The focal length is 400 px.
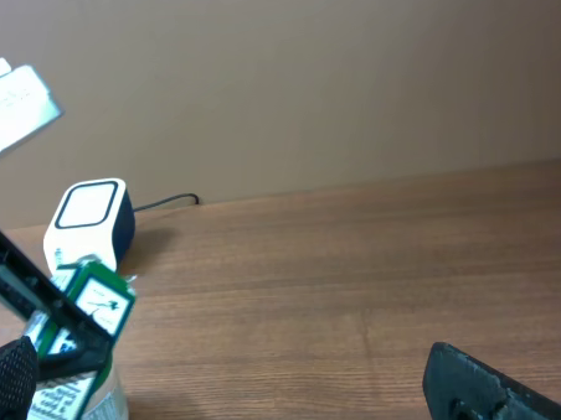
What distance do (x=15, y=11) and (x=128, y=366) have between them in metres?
0.493

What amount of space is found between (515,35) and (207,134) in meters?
0.425

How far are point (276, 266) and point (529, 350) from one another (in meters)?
0.236

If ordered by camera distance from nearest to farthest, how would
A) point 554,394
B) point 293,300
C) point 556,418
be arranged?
point 556,418 → point 554,394 → point 293,300

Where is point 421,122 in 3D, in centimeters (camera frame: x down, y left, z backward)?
(-12.5, -19.7, -59.9)

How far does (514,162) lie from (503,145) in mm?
35

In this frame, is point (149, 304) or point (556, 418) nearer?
point (556, 418)

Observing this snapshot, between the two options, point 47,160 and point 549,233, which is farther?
point 47,160

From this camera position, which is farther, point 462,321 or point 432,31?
point 432,31

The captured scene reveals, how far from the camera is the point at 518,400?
7.1 centimetres

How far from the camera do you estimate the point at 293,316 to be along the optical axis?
378 millimetres

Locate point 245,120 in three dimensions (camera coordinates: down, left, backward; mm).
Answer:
(-130, 53, -585)

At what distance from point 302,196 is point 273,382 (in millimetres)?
347

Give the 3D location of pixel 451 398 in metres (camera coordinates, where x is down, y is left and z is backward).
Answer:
(0.040, -0.035, -0.088)

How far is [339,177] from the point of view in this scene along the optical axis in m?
0.630

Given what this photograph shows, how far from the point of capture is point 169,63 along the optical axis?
0.545 meters

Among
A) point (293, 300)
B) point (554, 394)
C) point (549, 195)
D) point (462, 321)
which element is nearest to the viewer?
point (554, 394)

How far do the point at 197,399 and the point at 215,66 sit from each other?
42.5 centimetres

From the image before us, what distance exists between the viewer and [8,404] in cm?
7.6

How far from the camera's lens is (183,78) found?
554mm

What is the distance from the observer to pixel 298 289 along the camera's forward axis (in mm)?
415

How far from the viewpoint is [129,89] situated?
55.6cm

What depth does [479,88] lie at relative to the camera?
0.583m
